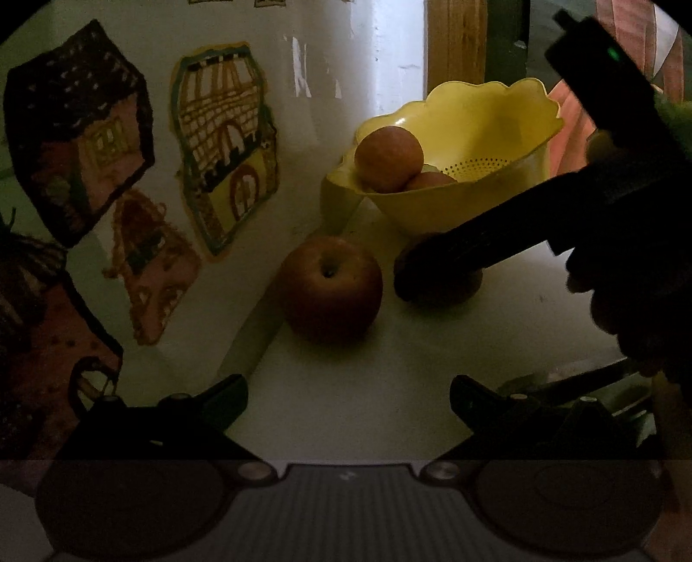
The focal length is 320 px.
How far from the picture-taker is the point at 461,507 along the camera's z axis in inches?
1.78

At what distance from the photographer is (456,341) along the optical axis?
0.21 meters

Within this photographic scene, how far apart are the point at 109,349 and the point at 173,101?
0.10 metres

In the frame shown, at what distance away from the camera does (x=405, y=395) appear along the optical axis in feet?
0.61

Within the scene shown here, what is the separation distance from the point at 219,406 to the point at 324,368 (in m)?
0.10

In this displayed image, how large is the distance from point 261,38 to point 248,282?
0.15 m

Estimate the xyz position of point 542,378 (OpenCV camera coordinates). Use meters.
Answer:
(0.121, 0.049, 0.170)

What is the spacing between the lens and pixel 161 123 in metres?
0.10

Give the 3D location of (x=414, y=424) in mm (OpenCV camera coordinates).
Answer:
(38, 72, 172)

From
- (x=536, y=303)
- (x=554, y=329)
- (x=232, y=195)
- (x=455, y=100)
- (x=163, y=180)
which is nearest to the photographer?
(x=163, y=180)

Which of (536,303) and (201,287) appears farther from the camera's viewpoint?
(536,303)

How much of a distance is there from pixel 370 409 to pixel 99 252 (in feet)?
0.52

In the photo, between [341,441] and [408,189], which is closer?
[341,441]

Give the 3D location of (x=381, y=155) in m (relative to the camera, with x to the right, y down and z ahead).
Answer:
(0.028, -0.121, 0.250)

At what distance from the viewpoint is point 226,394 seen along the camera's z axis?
0.12m

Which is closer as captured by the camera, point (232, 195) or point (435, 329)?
point (232, 195)

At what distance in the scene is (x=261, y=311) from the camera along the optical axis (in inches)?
7.78

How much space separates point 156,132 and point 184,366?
0.10 metres

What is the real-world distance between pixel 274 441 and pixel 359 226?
0.22 m

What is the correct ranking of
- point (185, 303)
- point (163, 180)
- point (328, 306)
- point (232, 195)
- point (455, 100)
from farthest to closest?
point (455, 100) > point (328, 306) > point (232, 195) > point (185, 303) > point (163, 180)

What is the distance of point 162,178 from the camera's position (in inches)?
4.12

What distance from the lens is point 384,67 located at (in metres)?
0.34

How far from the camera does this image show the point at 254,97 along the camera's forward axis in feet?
0.48
